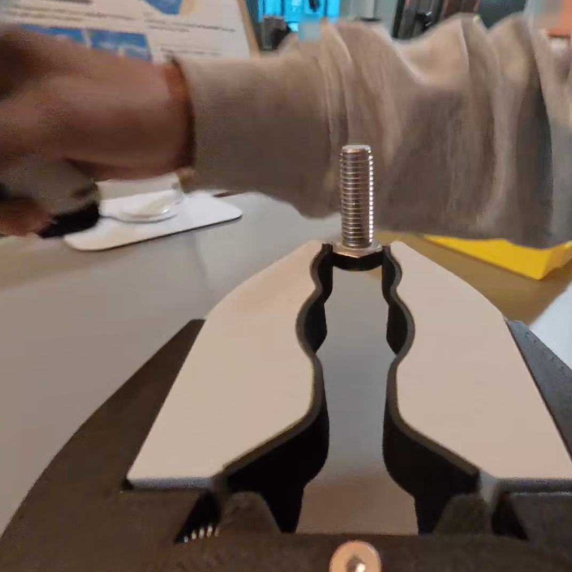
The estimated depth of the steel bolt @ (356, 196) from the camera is 121 mm.
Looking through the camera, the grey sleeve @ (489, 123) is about 275 mm away.
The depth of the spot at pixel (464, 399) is 71 mm.
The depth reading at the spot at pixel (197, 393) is 82 mm.
